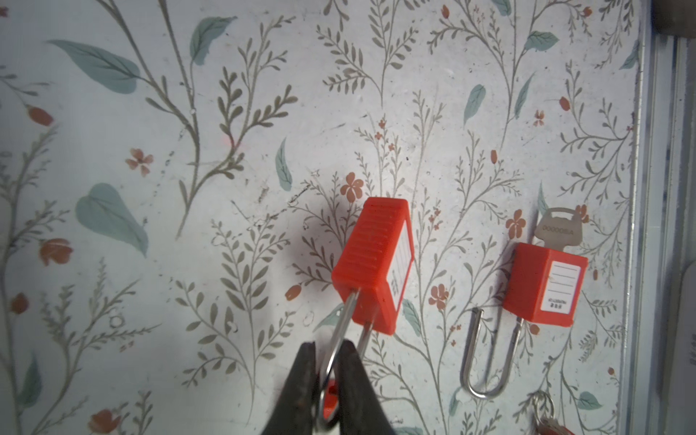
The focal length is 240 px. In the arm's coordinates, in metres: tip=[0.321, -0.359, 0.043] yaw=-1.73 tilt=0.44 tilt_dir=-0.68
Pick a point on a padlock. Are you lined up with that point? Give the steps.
Padlock: pixel (547, 274)
Spot straight below the gripper: (307, 306)
Error right in the picture ~ 0.149 m
Error up in the picture ~ 0.012 m
Picture right, in the arm's axes = (cos(yaw), sin(yaw)) = (cos(-1.73), sin(-1.73)) = (-0.159, -0.987)
Picture up, in the arm's axes = (-sin(yaw), cos(yaw)) = (0.987, -0.159)
Move = error right * picture right + error up * picture up = 0.149 * (-0.159, -0.987) + 0.012 * (0.987, -0.159) = (-0.012, -0.149) m
New position = tip + move = (0.321, -0.359) + (-0.012, -0.149) = (0.309, -0.508) m
Length of the move = sqrt((-0.012)**2 + (-0.149)**2) = 0.149 m
Lined up (within 0.02 m)? 0.149 >= 0.02, so no
